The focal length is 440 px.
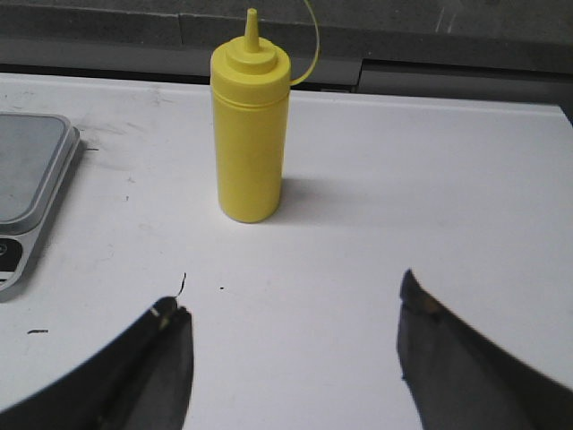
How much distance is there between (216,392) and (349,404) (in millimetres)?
101

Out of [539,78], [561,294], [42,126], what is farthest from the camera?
[539,78]

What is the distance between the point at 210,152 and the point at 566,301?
15.14 inches

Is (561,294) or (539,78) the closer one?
(561,294)

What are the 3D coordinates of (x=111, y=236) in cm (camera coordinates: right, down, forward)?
(-16.3, 3.0, 42.0)

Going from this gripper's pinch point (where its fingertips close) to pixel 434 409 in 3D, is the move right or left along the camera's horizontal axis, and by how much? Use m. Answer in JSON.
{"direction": "right", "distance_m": 0.028}

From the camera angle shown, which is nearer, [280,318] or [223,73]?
[223,73]

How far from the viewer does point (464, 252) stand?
43.7 cm

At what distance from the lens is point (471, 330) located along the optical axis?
0.295 feet

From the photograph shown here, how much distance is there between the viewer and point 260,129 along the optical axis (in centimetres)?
34.4

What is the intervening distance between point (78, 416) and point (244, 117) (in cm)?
28.7

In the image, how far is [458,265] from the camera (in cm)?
42.6

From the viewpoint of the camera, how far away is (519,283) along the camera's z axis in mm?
417

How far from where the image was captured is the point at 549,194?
1.633 feet

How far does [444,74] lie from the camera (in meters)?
0.579

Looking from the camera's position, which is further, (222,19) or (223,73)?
(222,19)

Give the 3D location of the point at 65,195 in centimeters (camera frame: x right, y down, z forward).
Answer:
(-21.9, -0.9, 44.6)

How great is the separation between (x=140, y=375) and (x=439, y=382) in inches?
2.28

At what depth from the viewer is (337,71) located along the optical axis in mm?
576

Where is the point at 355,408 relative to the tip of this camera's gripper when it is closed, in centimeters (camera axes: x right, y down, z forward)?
(5.1, 12.2, 21.8)

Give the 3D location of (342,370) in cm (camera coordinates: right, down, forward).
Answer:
(4.7, 13.2, 35.3)

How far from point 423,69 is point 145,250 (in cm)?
41.3

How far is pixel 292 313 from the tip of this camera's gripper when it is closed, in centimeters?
27.2

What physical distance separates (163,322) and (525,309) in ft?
1.298

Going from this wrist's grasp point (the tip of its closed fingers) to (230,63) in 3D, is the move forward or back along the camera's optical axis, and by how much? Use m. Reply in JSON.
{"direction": "forward", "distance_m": 0.203}

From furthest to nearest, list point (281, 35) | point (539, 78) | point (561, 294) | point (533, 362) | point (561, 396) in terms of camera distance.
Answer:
1. point (539, 78)
2. point (281, 35)
3. point (561, 294)
4. point (533, 362)
5. point (561, 396)

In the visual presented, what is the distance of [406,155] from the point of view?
523 mm
